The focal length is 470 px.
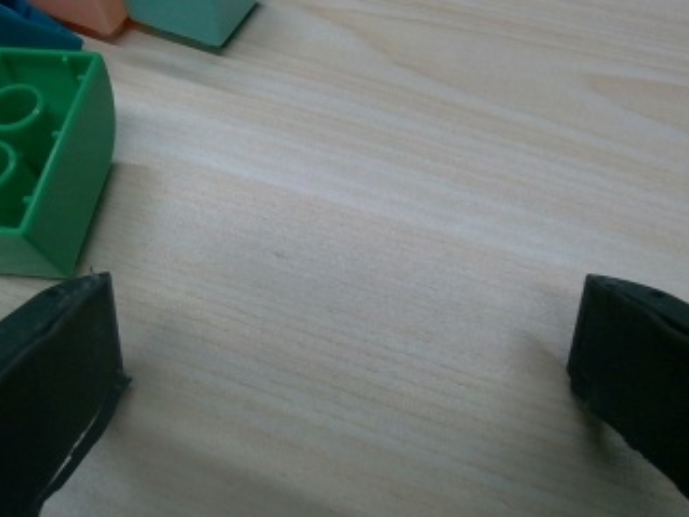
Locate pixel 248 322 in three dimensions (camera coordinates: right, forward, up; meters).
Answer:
(-0.021, 0.101, -0.014)

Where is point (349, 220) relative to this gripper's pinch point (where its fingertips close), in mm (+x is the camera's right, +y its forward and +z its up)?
(2, 2, 16)

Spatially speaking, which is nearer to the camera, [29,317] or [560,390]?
[29,317]

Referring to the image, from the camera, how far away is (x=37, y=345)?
0.187 feet

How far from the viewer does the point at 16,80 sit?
0.344 ft

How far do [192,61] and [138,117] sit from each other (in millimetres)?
26

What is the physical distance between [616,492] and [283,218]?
87 mm

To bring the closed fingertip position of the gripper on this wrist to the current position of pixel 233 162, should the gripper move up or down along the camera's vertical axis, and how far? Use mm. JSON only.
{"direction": "up", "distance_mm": 32}

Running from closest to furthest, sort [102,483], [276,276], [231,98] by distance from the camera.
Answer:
[102,483] < [276,276] < [231,98]

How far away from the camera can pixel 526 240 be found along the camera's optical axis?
0.12 m

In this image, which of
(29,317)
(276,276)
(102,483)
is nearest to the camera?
(29,317)

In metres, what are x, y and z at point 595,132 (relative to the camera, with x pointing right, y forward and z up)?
(0.068, 0.134, 0.034)

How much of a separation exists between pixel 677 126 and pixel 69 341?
0.16 m

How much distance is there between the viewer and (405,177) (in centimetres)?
12.2

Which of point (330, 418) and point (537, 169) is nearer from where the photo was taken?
point (330, 418)

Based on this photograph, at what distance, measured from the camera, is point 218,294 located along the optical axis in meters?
0.10

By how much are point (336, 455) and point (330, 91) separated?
96 millimetres

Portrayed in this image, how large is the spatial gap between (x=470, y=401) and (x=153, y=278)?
2.89 inches

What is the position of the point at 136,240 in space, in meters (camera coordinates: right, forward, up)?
(-0.050, 0.108, 0.004)

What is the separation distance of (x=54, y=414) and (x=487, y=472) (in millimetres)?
76

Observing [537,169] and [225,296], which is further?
[537,169]

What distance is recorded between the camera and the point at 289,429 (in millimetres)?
92

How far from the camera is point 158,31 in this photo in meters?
0.14

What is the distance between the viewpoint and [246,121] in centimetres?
12.7

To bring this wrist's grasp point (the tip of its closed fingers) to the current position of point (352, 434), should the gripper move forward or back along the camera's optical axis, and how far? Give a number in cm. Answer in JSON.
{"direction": "back", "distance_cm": 2.0}

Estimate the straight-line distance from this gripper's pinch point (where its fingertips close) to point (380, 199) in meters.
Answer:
0.02

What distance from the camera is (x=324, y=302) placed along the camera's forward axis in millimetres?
104
